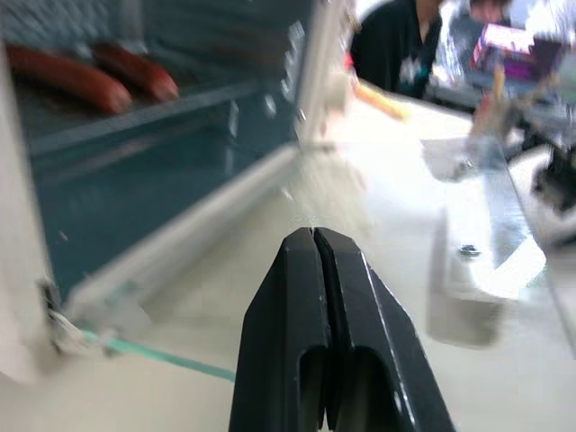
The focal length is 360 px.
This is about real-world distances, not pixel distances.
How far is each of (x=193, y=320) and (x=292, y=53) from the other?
25.5 cm

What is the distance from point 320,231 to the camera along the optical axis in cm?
8.6

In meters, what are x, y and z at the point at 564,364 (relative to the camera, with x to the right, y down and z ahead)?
(0.172, 0.092, 0.217)

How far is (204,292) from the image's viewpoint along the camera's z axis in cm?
21.4

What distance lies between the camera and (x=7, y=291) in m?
0.128

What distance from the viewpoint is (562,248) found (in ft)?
1.008

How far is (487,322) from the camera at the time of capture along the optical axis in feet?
0.769

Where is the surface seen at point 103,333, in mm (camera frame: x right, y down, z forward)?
(-89, 56, 170)

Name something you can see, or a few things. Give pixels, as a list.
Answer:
- sausages [80, 76]

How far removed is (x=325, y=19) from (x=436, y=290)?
0.246 m

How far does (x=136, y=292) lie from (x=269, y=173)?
177mm

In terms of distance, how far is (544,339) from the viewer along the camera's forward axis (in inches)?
9.08

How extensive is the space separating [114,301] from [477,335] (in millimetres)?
215

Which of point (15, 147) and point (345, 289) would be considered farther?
point (15, 147)

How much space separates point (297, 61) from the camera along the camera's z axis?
1.091 feet

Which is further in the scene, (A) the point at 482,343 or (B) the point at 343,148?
(B) the point at 343,148

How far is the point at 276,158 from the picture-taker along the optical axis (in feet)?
1.150

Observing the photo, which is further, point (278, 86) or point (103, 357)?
point (278, 86)
